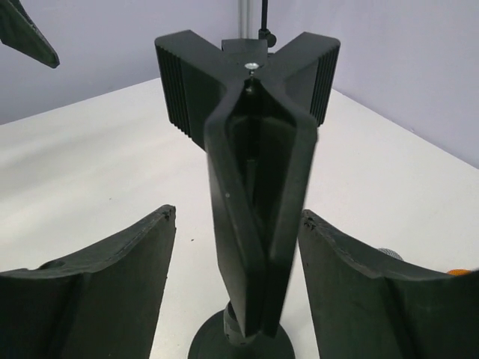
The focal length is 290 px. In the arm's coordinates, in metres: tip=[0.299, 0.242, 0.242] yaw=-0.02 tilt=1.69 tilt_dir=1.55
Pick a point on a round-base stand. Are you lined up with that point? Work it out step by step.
Round-base stand: at (210, 344)
Spot straight below the gripper: (236, 346)
Error right in the image: about -0.027 m
Error up in the image: about 0.002 m
Image right, in the arm's axes = (cos(yaw), sin(yaw)) = (cos(-0.02), sin(-0.02)) = (1.000, -0.020)
Image up, in the arm's axes = (-sin(yaw), cos(yaw)) = (0.020, 1.000)
Move = error right * image right + error up * image up = -0.027 * (1.000, -0.020) + 0.002 * (0.020, 1.000) = (-0.027, 0.003) m
New position = tip + move = (0.299, 0.242) + (-0.027, 0.003) = (0.272, 0.245) m
Distance to move = sqrt((-0.027)^2 + 0.003^2) = 0.027 m
Lined up (within 0.02 m)? 0.027 >= 0.02, so no
